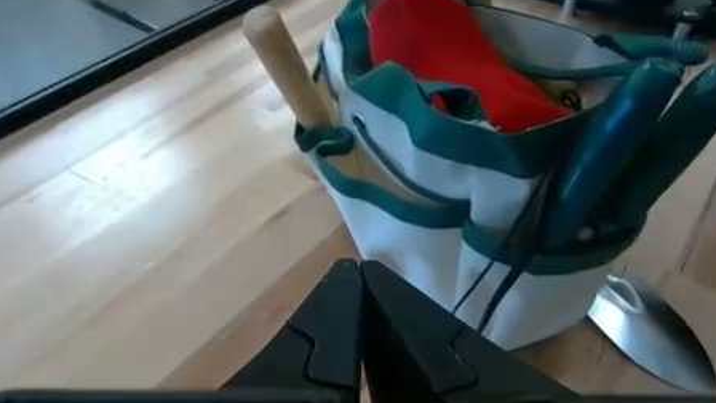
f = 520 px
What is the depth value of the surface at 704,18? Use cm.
around 52.6 cm
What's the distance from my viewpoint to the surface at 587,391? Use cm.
around 28.1 cm
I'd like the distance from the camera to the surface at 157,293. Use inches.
around 12.8 in
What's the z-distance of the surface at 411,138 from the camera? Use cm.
around 21.0 cm
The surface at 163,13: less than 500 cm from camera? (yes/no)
yes
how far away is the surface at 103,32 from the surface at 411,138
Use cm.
around 293.6 cm
